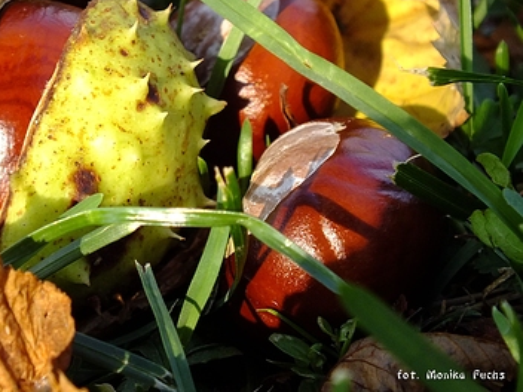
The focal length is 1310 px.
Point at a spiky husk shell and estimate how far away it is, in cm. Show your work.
Position in the image: (112, 134)
Opposite edges: (70, 282), (150, 9)
Size in the image = √((150 − 70)² + (282 − 9)²) = 284 px
Real size ≈ 4.2 cm
Distance = focal length × real size / size in the image = 1310 × 4.2 / 284 = 19.4 cm
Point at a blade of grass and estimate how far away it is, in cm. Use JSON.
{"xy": [332, 77], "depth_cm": 18.6}
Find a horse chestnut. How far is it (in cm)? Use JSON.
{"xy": [26, 116], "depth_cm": 19.4}
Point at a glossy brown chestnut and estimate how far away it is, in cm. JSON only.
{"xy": [8, 104], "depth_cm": 19.5}
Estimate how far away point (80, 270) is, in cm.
18.9
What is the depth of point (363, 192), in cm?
19.2
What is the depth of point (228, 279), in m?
0.20
